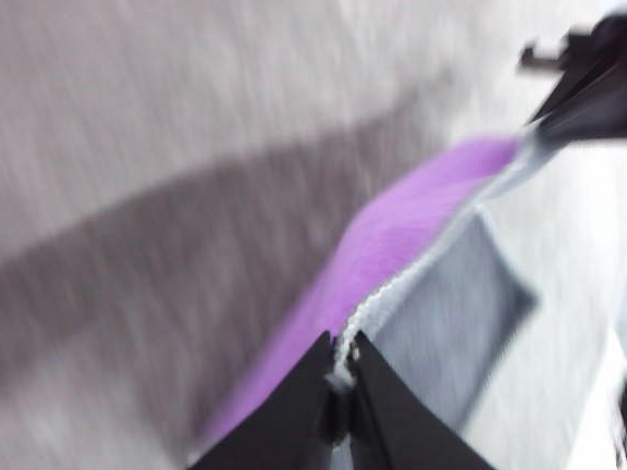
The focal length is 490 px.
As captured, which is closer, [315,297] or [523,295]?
[315,297]

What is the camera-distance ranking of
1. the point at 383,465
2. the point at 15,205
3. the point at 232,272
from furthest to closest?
the point at 232,272
the point at 15,205
the point at 383,465

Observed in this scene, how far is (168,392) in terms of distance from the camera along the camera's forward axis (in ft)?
0.576

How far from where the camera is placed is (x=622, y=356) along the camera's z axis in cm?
49.7

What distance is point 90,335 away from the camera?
162mm

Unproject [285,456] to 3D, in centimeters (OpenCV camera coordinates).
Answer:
(-0.4, 3.3, 7.4)

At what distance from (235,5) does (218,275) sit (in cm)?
12.2

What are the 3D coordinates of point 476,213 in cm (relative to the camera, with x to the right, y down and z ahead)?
(11.0, -1.4, 33.0)

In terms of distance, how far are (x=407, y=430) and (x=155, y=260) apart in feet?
0.407

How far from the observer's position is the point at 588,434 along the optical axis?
0.411 metres

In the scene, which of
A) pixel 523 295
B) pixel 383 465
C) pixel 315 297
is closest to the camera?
pixel 383 465

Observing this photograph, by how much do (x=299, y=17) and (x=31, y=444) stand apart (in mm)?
212

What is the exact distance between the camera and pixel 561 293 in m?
0.419

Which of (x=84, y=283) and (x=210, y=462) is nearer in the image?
(x=210, y=462)

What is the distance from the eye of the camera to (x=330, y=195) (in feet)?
0.800

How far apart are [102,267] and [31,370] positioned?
0.036m

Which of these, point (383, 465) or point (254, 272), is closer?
point (383, 465)

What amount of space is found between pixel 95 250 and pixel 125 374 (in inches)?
1.65

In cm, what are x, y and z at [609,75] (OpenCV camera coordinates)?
(14.4, -7.8, 23.5)

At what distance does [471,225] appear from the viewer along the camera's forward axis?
1.062 ft

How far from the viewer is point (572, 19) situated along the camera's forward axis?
0.559 m

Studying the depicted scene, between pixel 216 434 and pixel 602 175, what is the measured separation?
1.746 feet

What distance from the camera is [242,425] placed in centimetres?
8.3
